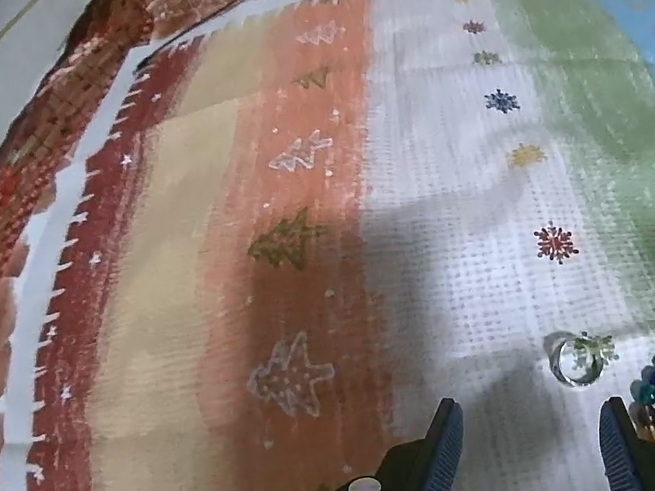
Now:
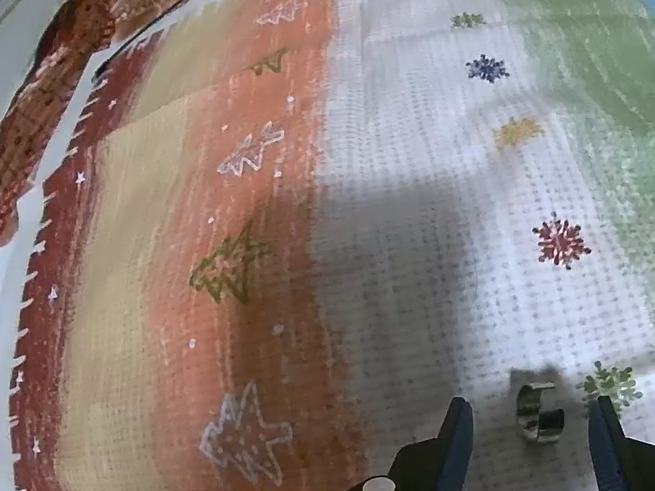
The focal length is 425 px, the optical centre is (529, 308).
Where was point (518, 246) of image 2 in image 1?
[522, 244]
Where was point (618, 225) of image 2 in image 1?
[600, 233]
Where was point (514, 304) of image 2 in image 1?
[518, 287]
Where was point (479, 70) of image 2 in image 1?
[495, 102]
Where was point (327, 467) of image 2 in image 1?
[360, 402]
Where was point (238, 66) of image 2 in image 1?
[284, 78]
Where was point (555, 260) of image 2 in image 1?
[550, 256]
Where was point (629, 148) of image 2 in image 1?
[613, 173]
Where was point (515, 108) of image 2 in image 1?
[524, 136]
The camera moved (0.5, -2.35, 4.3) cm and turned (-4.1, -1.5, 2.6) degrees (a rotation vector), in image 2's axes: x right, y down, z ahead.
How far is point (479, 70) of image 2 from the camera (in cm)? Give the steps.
In image 1: (495, 102)
Lens distortion: too large to triangulate
Depth by eye ≈ 20.0 cm
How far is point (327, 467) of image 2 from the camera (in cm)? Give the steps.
In image 1: (360, 402)
Lens distortion: too large to triangulate
Depth by eye ≈ 12.3 cm
